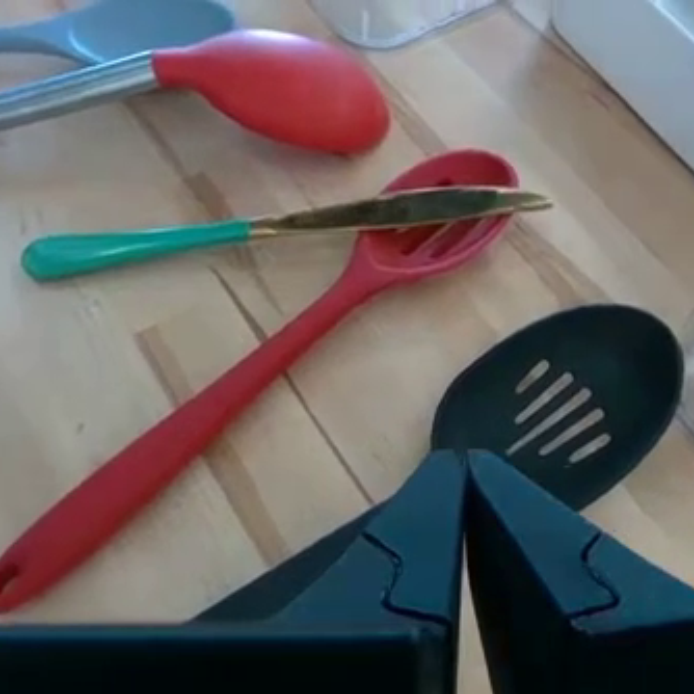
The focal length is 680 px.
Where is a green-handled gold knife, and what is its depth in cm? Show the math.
Position in the image: (65, 256)
Endpoints: (21, 262), (519, 190)
Apparent size = √((519 − 21)² + (262 − 190)²) = 503 px
Actual size ≈ 21.7 cm
Distance from the camera = focal length × actual size ÷ apparent size = 680 × 21.7 ÷ 503 = 29.3 cm
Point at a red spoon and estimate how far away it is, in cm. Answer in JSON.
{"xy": [397, 258], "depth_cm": 29.0}
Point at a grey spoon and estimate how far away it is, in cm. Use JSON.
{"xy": [92, 34], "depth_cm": 33.4}
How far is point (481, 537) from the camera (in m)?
0.092
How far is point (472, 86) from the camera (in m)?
0.358
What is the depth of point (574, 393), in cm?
27.1
